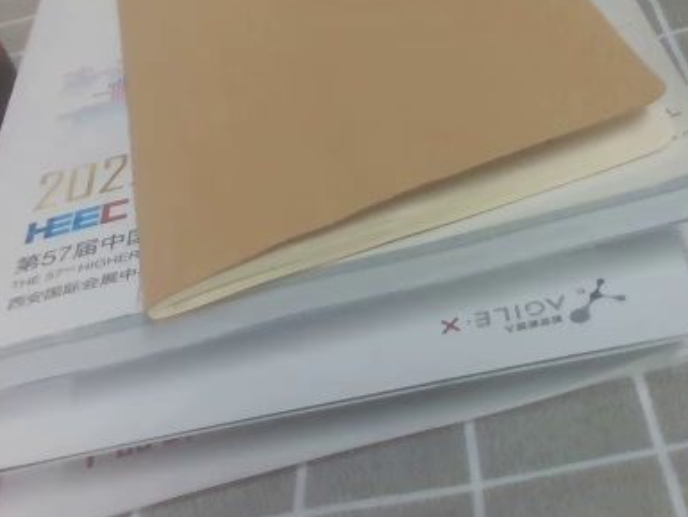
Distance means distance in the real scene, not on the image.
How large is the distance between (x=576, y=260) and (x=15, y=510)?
17.4cm

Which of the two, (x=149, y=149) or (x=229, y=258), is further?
(x=149, y=149)

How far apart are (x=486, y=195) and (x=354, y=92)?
0.060 meters

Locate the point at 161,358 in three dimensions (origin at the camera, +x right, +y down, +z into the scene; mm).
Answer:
(-50, 28, 299)

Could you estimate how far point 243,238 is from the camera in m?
0.278

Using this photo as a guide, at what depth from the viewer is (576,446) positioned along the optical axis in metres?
0.280

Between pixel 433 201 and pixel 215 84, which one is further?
pixel 215 84

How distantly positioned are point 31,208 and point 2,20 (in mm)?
299

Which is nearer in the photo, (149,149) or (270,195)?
(270,195)

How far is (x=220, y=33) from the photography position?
0.365 meters

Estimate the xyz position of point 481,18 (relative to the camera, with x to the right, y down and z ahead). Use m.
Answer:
(0.040, -0.070, 0.315)

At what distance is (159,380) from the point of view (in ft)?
0.979

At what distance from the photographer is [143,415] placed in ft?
0.963

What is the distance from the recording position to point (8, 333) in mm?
290

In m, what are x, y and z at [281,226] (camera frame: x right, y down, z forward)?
(-0.016, -0.008, 0.276)

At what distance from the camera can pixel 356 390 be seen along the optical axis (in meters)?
0.283

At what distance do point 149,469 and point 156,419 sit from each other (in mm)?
26

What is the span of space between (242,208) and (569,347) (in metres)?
0.094

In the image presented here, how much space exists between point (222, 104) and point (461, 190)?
3.69 inches

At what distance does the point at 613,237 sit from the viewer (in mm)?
272

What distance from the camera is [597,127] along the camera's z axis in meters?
0.273
